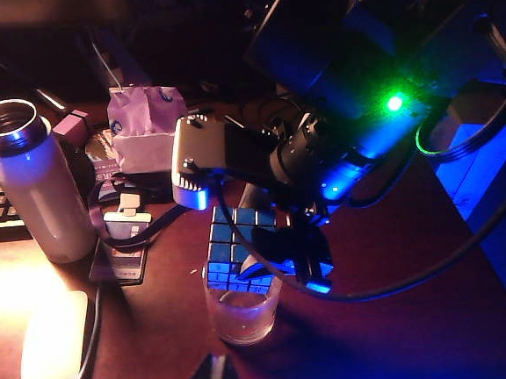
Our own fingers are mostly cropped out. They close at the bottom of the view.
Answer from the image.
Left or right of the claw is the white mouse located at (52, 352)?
Going by the photo, left.

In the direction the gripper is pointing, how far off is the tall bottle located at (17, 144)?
I'd say 275 millimetres.

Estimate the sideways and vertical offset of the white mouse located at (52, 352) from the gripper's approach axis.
Move 201 millimetres left and 254 millimetres down.

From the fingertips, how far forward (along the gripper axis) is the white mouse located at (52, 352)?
Looks like 217 millimetres.

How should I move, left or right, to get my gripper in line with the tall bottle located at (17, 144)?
Going by the photo, left.

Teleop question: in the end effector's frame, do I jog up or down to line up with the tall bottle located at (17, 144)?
Move the gripper down.

